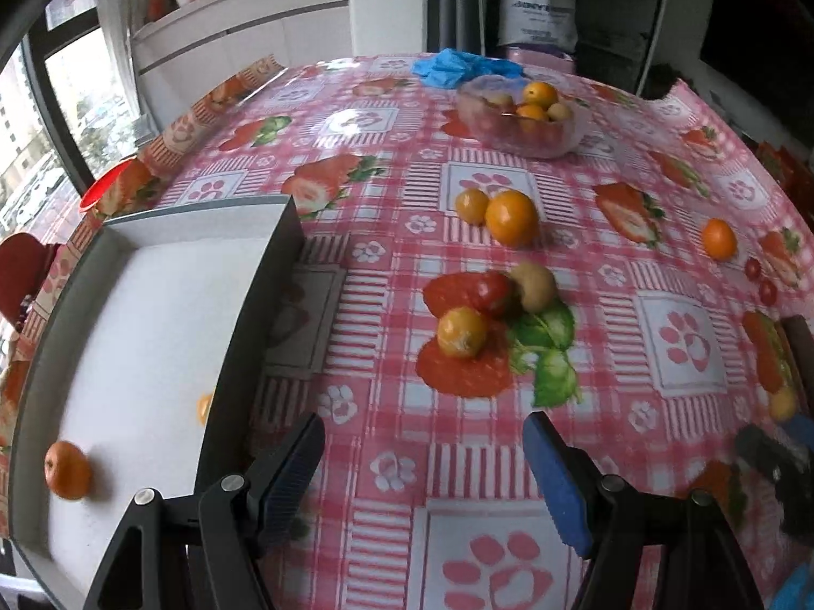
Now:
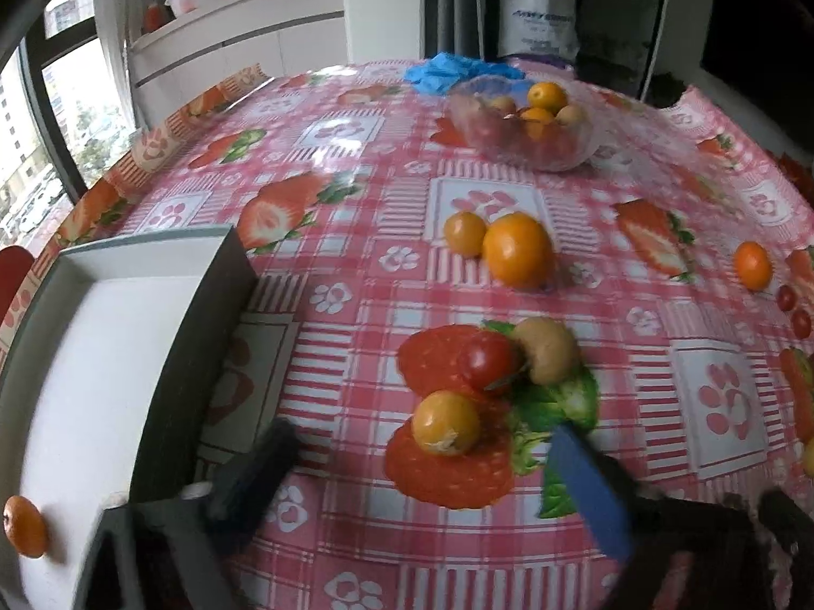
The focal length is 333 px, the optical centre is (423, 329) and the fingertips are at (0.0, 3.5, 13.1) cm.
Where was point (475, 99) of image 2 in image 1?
[477, 98]
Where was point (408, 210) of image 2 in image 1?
[425, 188]
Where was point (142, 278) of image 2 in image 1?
[193, 242]
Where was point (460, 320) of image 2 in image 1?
[469, 268]
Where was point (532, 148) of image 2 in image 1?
[525, 139]
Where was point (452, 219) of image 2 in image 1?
[461, 195]
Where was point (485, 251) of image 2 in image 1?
[487, 220]
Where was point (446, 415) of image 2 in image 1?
[461, 321]
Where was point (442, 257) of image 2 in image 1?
[454, 224]
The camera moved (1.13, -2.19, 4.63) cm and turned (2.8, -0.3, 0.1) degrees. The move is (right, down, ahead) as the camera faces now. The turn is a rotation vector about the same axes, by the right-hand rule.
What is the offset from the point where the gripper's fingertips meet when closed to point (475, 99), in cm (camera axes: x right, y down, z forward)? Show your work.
In image 1: (477, 98)
Lens distortion: too large to triangulate
Estimated depth ≈ 18.2 cm
Right of the camera ≈ 3.4 cm
Down from the camera ≈ -15.4 cm
Offset = (right, down, depth) − fingertips = (3.4, -15.4, 18.2) − (0.0, 3.5, 13.1) = (3.4, -18.9, 5.1) cm
Between the fingers? no
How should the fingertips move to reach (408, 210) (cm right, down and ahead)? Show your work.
In image 1: (425, 188)
Lens distortion: too large to triangulate
Estimated depth ≈ 18.5 cm
Right of the camera ≈ -0.9 cm
Down from the camera ≈ -6.9 cm
Offset = (right, down, depth) − fingertips = (-0.9, -6.9, 18.5) − (0.0, 3.5, 13.1) = (-0.9, -10.4, 5.4) cm
Between the fingers? no
